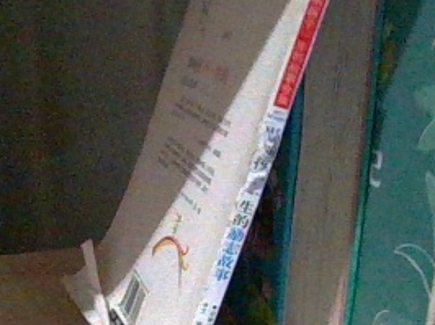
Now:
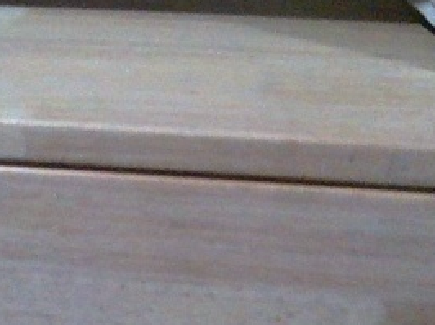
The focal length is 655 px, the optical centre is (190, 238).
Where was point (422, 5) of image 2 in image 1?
[89, 314]
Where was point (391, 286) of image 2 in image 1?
out of view
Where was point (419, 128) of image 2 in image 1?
out of view
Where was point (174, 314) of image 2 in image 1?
out of view
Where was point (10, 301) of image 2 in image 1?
out of view
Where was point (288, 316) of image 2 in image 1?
out of view
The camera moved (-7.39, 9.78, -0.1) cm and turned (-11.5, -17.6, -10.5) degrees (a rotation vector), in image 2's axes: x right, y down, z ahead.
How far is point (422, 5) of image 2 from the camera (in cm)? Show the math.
Match in image 1: (89, 314)
Lens distortion: small
With the camera's turn undone = (89, 314) rotated by (11.5, 17.6, 10.5) degrees = (291, 181)
Parallax in y = 181 - 5 = 176 px
Pixels from centre = 181 - 238 = -57 px
Depth = (focal length * move down - pixels from centre * move ahead) / parallax = (655 * 9.78 - (-57) * (-0.1)) / 176 = (6405.9 - 5.7) / 176 = 6400.2 / 176 = 36.4 cm
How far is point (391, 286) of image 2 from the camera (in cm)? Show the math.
Match in image 1: out of view, so can't triangulate
Depth by eye ≈ 26.7 cm
